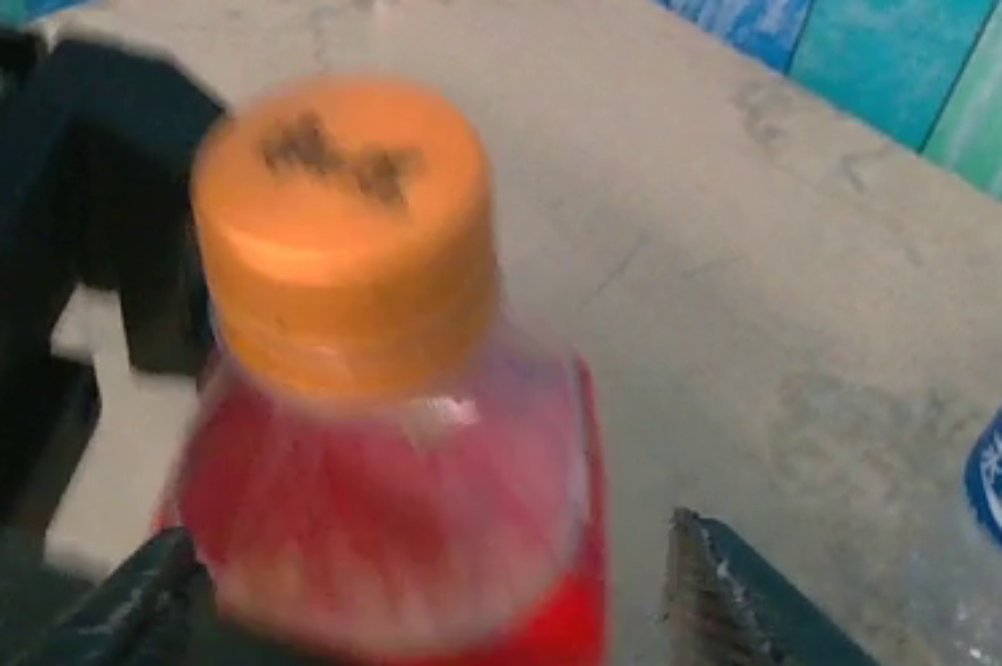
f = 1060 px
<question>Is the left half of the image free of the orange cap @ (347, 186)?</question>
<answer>No.</answer>
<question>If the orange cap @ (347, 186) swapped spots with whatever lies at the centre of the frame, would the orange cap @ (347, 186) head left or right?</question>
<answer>Right.</answer>
